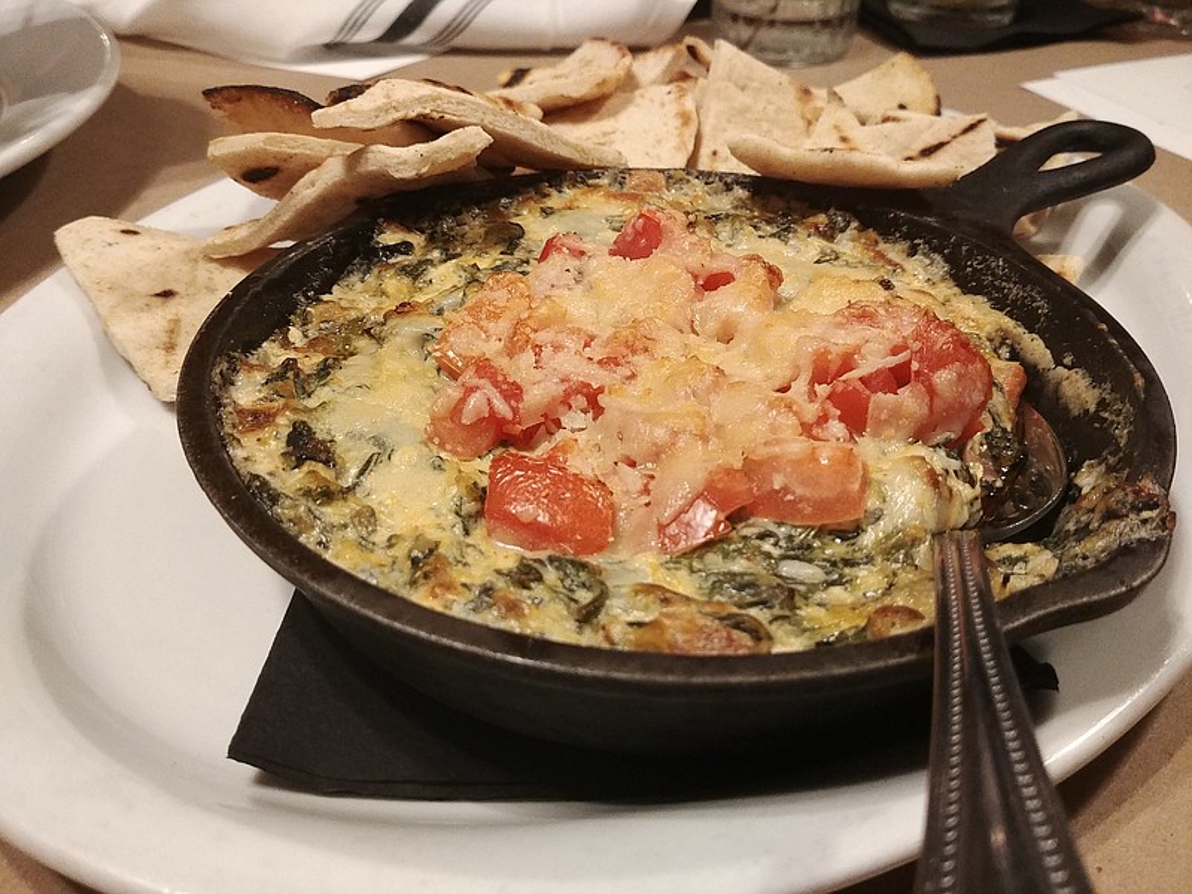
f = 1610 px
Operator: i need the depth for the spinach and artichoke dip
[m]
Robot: 0.273
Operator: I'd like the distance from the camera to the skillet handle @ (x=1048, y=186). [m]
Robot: 0.349
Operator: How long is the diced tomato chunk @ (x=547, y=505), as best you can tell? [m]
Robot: 0.021
